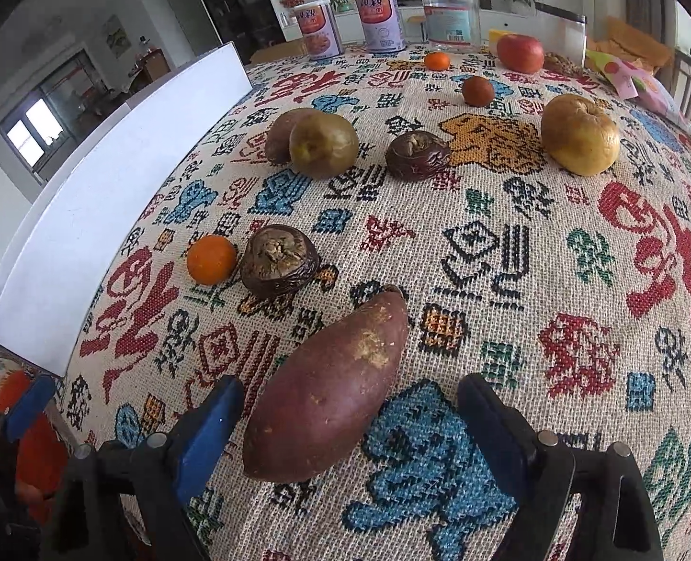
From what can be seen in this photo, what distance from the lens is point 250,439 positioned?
0.090m

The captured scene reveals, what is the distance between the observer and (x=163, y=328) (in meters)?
0.170

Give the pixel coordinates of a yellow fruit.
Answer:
[579, 134]

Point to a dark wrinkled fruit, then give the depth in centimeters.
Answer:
[279,261], 14.3 centimeters

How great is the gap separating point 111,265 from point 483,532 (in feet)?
1.167

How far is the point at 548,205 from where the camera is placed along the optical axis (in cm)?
15.2

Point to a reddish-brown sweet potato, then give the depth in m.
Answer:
[334,390], 0.093 m

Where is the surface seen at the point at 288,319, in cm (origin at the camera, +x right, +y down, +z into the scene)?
(-3.0, 2.0, 15.0)

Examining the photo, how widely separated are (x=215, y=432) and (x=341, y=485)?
57 millimetres

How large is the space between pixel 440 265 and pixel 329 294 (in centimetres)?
5.9

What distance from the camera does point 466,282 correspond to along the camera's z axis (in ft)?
0.451

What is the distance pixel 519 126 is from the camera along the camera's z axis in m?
0.199

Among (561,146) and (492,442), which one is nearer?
(492,442)

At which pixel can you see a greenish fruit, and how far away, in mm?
[324,144], 176 mm

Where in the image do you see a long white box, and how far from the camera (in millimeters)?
(104, 218), 220 millimeters

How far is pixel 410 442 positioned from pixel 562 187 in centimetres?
18.8

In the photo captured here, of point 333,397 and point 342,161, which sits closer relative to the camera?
point 333,397

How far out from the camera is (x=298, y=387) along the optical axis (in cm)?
9.4

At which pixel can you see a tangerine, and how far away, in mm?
[212, 259], 162 mm

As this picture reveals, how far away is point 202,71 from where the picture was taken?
0.948 ft

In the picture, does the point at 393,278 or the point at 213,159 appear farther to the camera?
the point at 213,159

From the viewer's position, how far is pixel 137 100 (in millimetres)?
401

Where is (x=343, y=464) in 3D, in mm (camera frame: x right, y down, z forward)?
(-1, 76, 105)
